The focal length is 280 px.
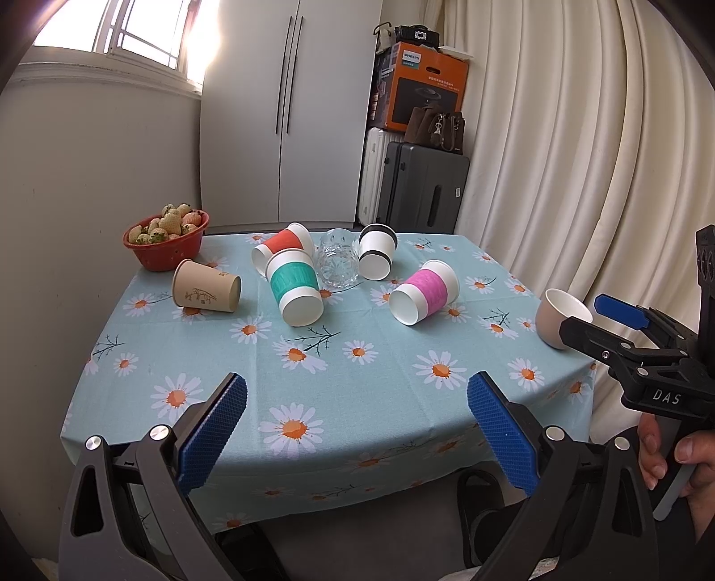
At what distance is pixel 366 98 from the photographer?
4.428 feet

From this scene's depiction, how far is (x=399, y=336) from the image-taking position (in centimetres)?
36.9

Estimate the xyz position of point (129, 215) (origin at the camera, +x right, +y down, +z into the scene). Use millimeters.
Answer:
(-798, -291, 680)

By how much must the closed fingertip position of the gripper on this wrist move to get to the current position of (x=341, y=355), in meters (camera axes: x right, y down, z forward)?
(-0.020, 0.033, 0.197)

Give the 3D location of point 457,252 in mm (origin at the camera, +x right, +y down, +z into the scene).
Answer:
(240, -113, 637)

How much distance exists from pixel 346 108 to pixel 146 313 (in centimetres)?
157.6

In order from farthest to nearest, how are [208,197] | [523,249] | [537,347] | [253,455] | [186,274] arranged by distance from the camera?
[208,197]
[523,249]
[537,347]
[186,274]
[253,455]

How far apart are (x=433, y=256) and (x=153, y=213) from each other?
1.099 metres

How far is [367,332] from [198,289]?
23.6 centimetres

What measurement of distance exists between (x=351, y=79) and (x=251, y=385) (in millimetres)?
1711

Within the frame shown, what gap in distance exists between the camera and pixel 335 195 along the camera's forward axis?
1690 millimetres

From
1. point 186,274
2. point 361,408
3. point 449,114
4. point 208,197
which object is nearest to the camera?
point 361,408

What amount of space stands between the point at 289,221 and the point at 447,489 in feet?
5.467

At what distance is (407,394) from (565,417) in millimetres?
357

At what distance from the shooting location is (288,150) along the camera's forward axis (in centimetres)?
144.1

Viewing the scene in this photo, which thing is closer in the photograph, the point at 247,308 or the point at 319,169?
the point at 247,308

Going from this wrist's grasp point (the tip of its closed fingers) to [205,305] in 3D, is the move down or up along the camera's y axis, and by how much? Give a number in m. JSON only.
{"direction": "up", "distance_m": 0.026}

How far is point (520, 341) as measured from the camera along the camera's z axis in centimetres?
38.2

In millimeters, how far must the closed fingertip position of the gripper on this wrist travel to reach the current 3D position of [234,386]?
59

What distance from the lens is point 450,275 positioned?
390mm

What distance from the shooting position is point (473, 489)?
505 mm

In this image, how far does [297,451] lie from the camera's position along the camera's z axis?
0.218m

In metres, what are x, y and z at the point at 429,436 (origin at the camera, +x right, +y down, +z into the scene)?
(0.073, 0.143, 0.256)

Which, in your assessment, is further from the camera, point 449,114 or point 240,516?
point 449,114

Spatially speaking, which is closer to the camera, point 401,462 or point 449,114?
point 401,462

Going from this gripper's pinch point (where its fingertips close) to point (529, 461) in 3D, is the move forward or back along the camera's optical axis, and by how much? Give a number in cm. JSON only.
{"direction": "back", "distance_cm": 7.2}

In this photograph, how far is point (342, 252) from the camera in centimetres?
42.4
